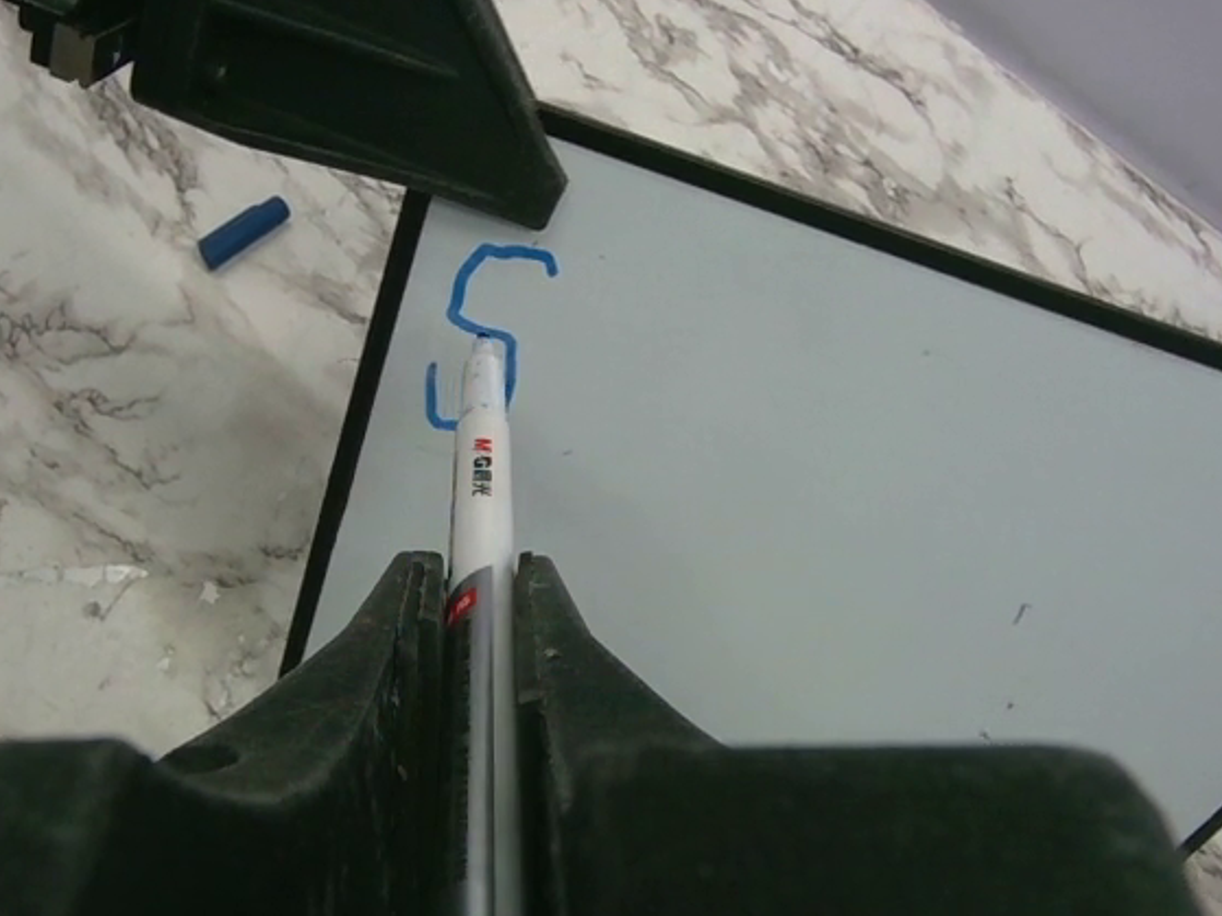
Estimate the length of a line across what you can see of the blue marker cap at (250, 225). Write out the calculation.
Real size: about 4.1 cm
Endpoints: (201, 258), (285, 203)
Apparent size = sqrt((285 - 201)^2 + (258 - 203)^2) = 100 px
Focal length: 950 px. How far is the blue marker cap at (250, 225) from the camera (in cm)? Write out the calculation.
Distance from the camera = focal length * real size / apparent size = 950 * 4.1 / 100 = 38.9 cm
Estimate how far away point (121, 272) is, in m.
0.366
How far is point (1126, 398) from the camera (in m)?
0.226
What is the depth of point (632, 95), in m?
0.472
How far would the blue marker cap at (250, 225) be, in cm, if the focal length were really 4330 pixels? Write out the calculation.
Distance from the camera = focal length * real size / apparent size = 4330 * 4.1 / 100 = 177.5 cm
